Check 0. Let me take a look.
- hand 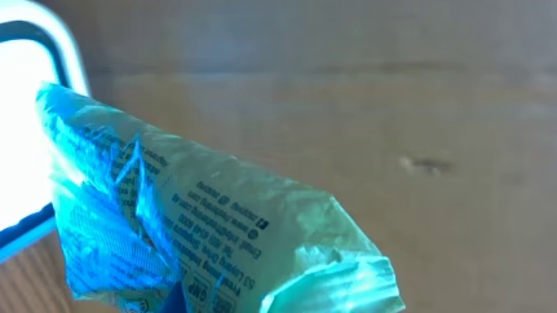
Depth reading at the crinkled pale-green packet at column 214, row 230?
Approximately 79mm.
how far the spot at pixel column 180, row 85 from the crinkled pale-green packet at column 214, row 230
Approximately 131mm.
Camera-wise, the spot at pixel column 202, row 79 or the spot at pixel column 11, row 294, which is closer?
The spot at pixel column 202, row 79.
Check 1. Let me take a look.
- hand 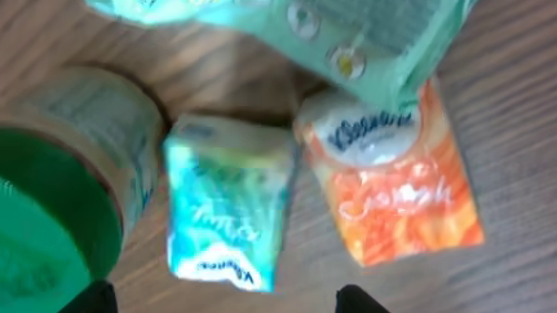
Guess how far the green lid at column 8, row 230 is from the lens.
Approximately 108mm.
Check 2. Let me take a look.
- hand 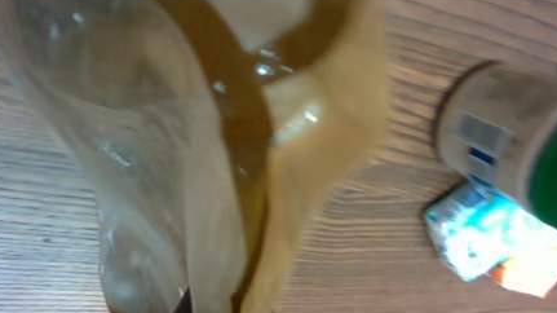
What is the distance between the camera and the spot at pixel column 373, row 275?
Approximately 285mm.
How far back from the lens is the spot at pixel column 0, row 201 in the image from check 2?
Approximately 164mm.
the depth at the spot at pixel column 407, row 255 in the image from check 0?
Approximately 217mm.
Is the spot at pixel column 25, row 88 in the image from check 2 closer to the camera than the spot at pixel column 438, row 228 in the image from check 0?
Yes.
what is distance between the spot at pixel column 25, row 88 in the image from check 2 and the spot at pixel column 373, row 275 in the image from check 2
Approximately 233mm.
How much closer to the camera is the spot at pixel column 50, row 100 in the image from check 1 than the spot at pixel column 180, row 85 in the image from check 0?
64mm.
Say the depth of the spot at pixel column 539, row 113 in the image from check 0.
Approximately 173mm.
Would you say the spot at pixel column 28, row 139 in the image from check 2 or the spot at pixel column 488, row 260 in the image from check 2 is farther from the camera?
The spot at pixel column 488, row 260 in the image from check 2.
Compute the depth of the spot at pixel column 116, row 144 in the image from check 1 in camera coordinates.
Approximately 136mm.
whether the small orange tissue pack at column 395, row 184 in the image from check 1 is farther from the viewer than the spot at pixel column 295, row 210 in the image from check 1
No.
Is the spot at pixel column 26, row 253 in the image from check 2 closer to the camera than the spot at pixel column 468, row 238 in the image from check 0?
Yes.
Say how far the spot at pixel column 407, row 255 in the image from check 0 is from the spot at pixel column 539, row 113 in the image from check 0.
Approximately 88mm.
